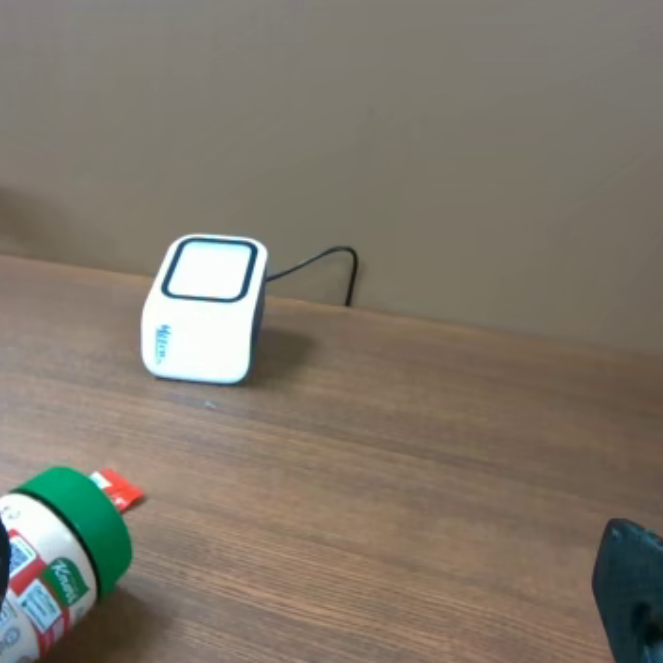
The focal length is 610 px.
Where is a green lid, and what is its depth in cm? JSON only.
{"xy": [59, 487], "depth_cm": 26.3}
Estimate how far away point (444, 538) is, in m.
0.355
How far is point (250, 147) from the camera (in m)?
0.608
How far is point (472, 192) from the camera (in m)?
0.570
